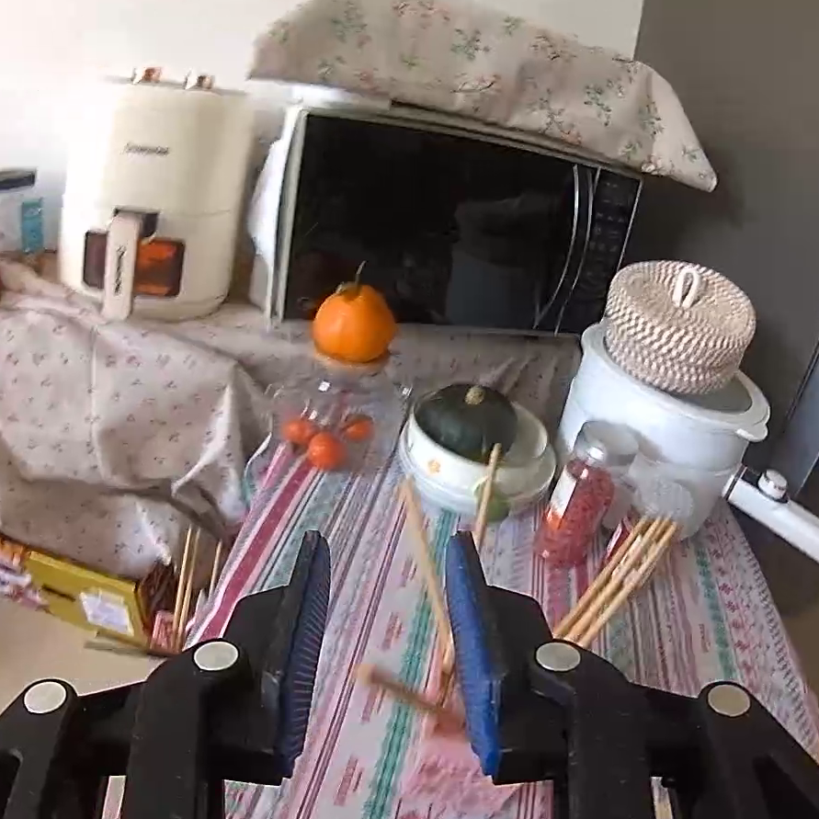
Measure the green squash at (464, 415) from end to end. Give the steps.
Real size ≈ 10.3 cm
Edge pixels: (428, 395), (513, 443)
Size in the image = √((513 − 428)² + (443 − 395)²) = 98 px
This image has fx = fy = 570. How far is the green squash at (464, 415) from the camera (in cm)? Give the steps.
Distance = focal length × real size ÷ size in the image = 570 × 10.3 ÷ 98 = 59.9 cm
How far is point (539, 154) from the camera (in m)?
0.614
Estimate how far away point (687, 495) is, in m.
0.484
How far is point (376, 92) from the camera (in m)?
0.496
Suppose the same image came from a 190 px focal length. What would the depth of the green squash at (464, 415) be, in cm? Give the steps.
Distance = focal length × real size ÷ size in the image = 190 × 10.3 ÷ 98 = 20.0 cm
